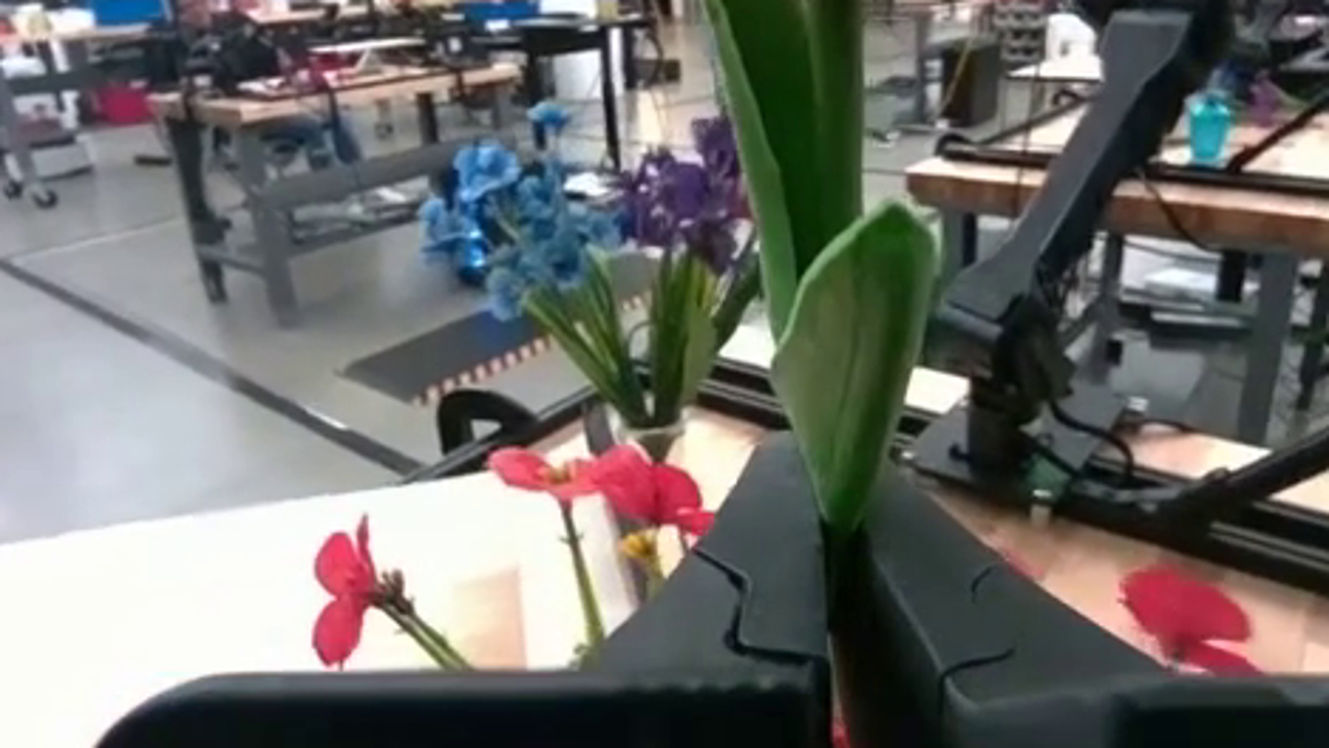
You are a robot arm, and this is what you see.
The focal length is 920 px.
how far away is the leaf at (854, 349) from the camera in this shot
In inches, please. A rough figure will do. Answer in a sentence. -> From the lens, the leaf at (854, 349) is about 3 inches away.
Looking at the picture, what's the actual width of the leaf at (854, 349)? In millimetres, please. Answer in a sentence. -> The real width of the leaf at (854, 349) is roughly 13 millimetres.
